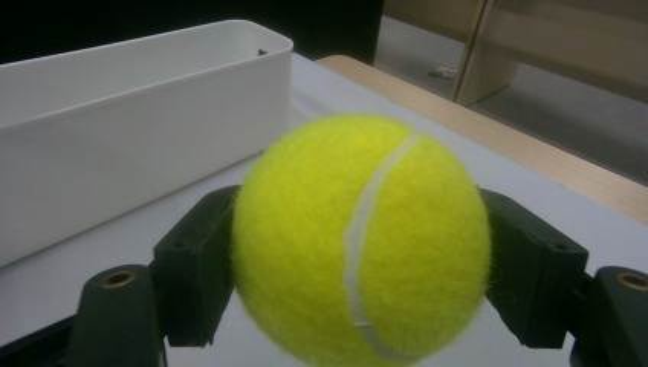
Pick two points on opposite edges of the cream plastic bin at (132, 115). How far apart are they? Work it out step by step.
Real span ≈ 13.1 cm
Opposite edges: (123, 42), (154, 197)
Span in the image = √((154 - 123)² + (197 - 42)²) = 158 px
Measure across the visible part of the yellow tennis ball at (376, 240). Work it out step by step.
Real span ≈ 5.9 cm
Opposite edges: (234, 240), (489, 240)
Span in the image = 489 - 234 = 255 px
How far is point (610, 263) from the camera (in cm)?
23.8
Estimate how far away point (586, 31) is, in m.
1.206
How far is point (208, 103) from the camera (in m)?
0.250
